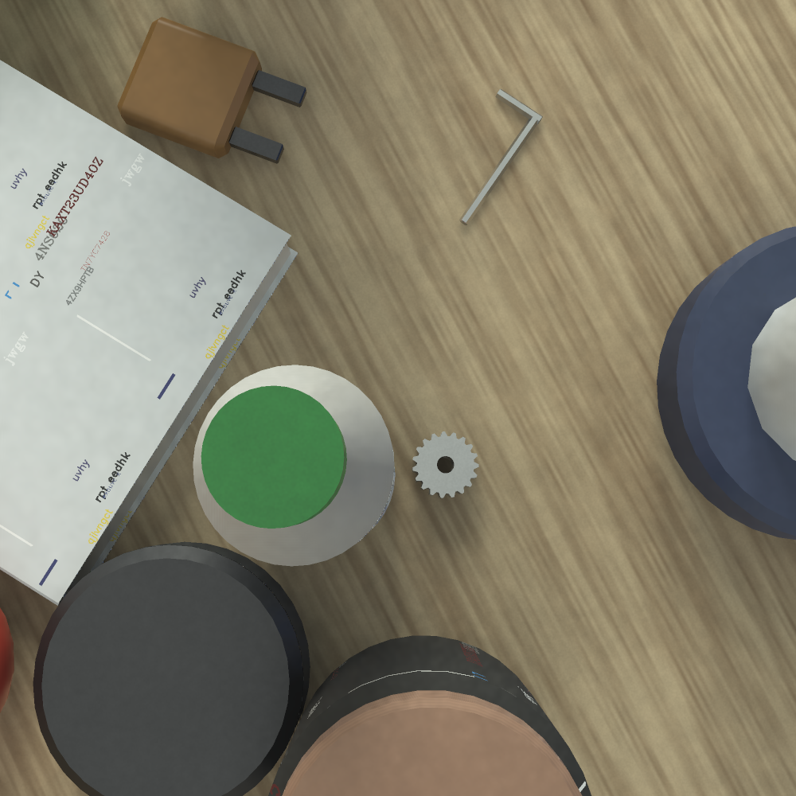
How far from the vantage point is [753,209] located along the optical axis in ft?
1.283

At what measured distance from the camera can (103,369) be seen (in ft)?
1.177

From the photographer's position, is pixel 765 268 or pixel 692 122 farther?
pixel 692 122

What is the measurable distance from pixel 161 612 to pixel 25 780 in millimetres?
87

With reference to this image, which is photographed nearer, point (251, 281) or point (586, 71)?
point (251, 281)

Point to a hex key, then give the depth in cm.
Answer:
(507, 156), 39.0 cm

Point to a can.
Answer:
[171,674]

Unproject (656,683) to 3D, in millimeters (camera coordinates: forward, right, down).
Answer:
(375, 88, 98)

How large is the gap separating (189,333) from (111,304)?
0.028m

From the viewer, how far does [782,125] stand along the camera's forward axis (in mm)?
394

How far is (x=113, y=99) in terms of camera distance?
15.55 inches

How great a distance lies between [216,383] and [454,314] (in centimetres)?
8.7

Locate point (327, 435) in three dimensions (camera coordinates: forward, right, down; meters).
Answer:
(0.230, -0.015, 0.008)

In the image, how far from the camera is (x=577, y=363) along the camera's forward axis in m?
0.386

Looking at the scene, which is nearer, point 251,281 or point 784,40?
point 251,281

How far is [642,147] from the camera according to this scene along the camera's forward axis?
1.290 ft

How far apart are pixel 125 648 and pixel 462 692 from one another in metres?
0.116

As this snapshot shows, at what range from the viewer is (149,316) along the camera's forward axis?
360 millimetres

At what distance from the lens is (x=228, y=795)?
0.338 meters
